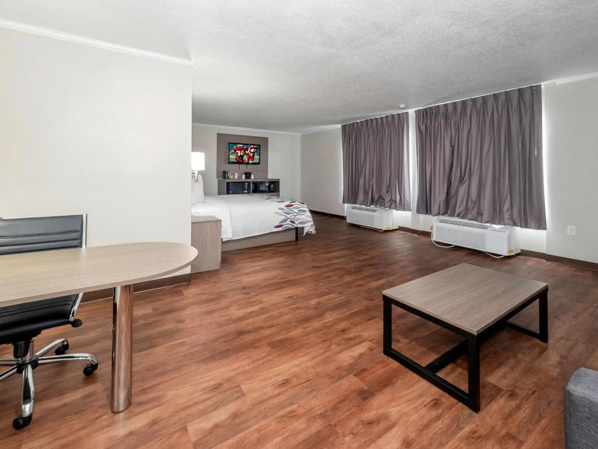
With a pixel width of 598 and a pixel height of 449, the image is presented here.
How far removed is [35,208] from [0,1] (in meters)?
1.50

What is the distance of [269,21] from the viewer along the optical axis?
7.61 feet

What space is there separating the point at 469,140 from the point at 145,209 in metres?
4.70

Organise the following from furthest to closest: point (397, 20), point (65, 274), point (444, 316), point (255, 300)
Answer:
point (255, 300)
point (397, 20)
point (444, 316)
point (65, 274)

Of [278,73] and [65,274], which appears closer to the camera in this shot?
[65,274]

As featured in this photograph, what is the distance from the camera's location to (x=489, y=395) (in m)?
1.59

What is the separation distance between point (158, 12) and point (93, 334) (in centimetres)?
242

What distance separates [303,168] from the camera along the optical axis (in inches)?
346

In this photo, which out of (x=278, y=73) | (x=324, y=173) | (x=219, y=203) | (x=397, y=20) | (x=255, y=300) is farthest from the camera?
(x=324, y=173)

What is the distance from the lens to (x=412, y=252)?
4.55m

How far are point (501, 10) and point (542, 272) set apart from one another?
9.73ft

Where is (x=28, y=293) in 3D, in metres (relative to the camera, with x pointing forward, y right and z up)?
(1.10, -1.00, -0.25)

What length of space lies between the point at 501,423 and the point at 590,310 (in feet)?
6.43

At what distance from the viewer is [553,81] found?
377 cm

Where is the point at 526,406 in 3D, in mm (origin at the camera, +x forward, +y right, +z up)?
(1499, 1147, -917)

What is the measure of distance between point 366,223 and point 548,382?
15.8 ft

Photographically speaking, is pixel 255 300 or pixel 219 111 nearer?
pixel 255 300

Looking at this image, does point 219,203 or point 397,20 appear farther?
point 219,203

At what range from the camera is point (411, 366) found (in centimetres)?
180

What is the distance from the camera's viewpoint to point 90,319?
95.6 inches

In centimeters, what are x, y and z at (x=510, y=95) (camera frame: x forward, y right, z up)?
(413, 294, 180)

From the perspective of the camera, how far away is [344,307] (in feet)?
8.72

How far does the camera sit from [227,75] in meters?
3.61
